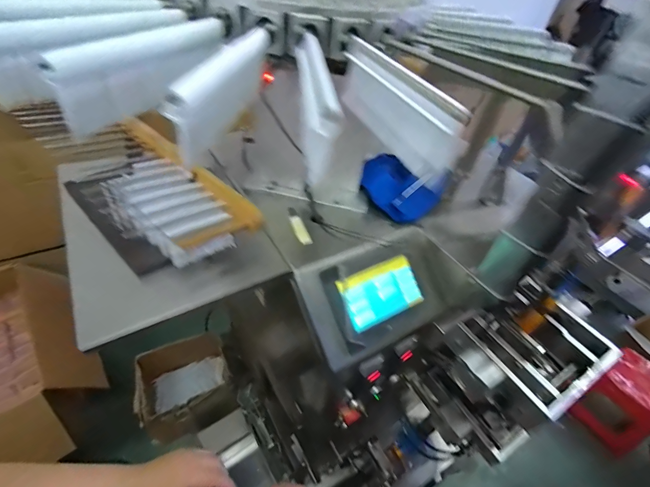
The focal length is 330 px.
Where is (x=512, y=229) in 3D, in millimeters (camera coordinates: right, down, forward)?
(302, -22, 540)

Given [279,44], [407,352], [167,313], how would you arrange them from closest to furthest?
[279,44] < [167,313] < [407,352]

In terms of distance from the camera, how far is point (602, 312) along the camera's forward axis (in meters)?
1.863

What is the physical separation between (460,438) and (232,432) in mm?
614

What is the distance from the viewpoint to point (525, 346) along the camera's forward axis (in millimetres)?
688

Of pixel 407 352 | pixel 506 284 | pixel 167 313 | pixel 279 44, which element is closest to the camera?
pixel 279 44

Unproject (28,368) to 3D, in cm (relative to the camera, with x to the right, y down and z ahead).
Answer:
(-95.1, 40.1, 107.6)

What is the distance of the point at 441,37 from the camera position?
0.501 metres

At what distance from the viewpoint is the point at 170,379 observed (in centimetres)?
140.4

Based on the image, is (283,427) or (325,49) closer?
(325,49)

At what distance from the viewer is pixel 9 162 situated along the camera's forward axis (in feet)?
3.735

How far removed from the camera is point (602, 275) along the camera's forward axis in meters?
1.874

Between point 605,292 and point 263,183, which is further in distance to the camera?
point 605,292

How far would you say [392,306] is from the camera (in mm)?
599

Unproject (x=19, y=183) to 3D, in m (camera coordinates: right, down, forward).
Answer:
(-1.111, -0.220, 1.208)

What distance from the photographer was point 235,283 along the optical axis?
524 millimetres

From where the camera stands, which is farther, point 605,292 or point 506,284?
point 605,292

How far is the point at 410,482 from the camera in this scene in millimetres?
1163

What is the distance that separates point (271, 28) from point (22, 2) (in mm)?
274

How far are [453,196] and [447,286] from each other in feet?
0.724

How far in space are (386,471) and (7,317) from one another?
1380 mm

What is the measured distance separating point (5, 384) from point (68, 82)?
123.5 centimetres

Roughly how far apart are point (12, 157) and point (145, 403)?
95.7 centimetres
